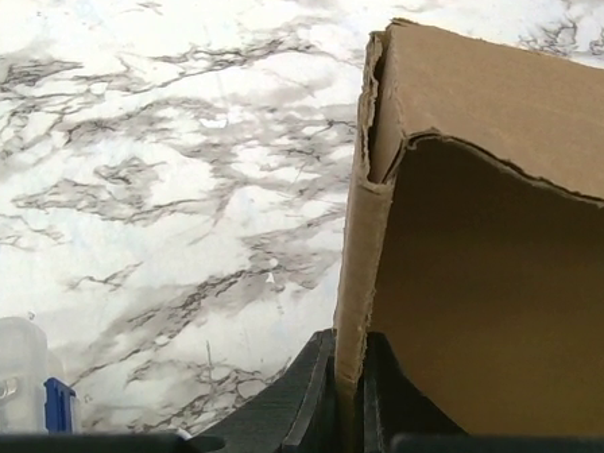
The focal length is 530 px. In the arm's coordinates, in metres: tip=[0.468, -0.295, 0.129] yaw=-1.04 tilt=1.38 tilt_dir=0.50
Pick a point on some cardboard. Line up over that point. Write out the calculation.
Cardboard: at (573, 247)
Going straight down, the gripper lands at: (351, 344)
Offset right in the picture ~ 0.071 m
Offset up in the picture ~ 0.036 m
Picture right, in the arm's axes = (cos(yaw), sin(yaw)) = (cos(-1.04), sin(-1.04)) = (0.506, -0.862)
Picture up, in the arm's axes = (-sin(yaw), cos(yaw)) = (0.862, 0.506)
Move = offset right * picture right + offset up * picture up = 0.071 * (0.506, -0.862) + 0.036 * (0.862, 0.506) = (0.067, -0.043) m
Target = tip + move = (0.468, -0.295) + (0.067, -0.043) = (0.535, -0.338) m
Length of the move = sqrt(0.067**2 + (-0.043)**2) = 0.080 m
Lined up to begin with (within 0.02 m)? 0.080 >= 0.02, so no
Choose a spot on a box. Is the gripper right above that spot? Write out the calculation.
Box: at (0, 386)
Going straight down, the gripper lands at: (351, 344)
Offset right in the picture ~ -0.136 m
Offset up in the picture ~ 0.010 m (measured in the arm's xy plane; from this camera angle, the point appears below the landing spot)
Picture right, in the arm's axes = (cos(yaw), sin(yaw)) = (cos(-1.04), sin(-1.04)) = (0.506, -0.862)
Picture up, in the arm's axes = (-sin(yaw), cos(yaw)) = (0.862, 0.506)
Move = offset right * picture right + offset up * picture up = -0.136 * (0.506, -0.862) + 0.010 * (0.862, 0.506) = (-0.060, 0.122) m
Target = tip + move = (0.468, -0.295) + (-0.060, 0.122) = (0.408, -0.173) m
Length of the move = sqrt((-0.060)**2 + 0.122**2) = 0.136 m
Lined up (within 0.02 m)? 0.136 >= 0.02, so no
